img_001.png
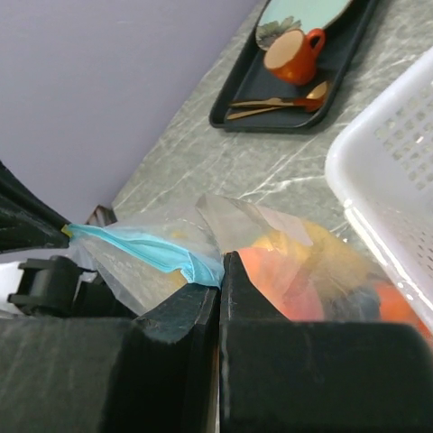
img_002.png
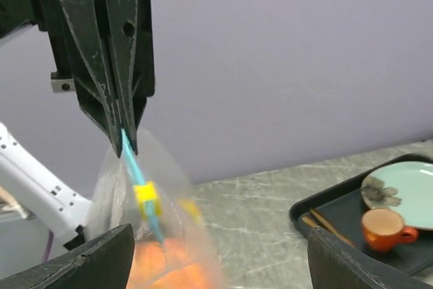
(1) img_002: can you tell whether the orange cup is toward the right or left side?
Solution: right
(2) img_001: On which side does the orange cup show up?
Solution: right
